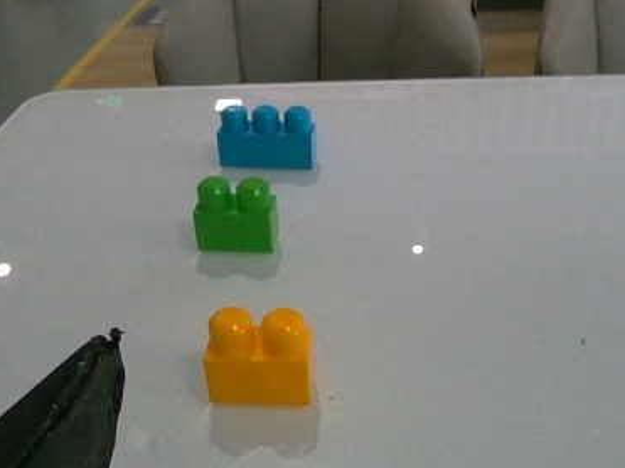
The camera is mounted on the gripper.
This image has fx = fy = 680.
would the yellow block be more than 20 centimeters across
No.
